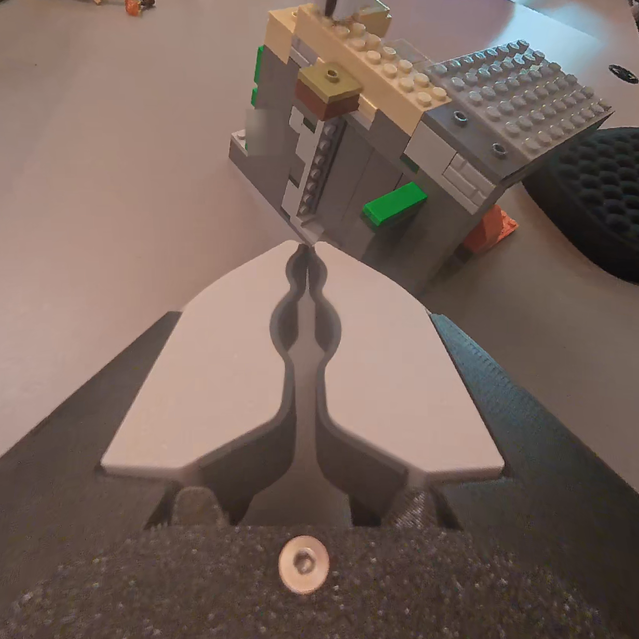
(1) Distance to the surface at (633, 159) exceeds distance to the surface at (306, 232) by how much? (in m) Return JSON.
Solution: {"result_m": 0.097}
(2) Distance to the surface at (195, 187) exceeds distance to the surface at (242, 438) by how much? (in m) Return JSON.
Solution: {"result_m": 0.142}
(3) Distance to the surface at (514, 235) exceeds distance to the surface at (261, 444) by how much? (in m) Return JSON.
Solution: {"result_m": 0.187}
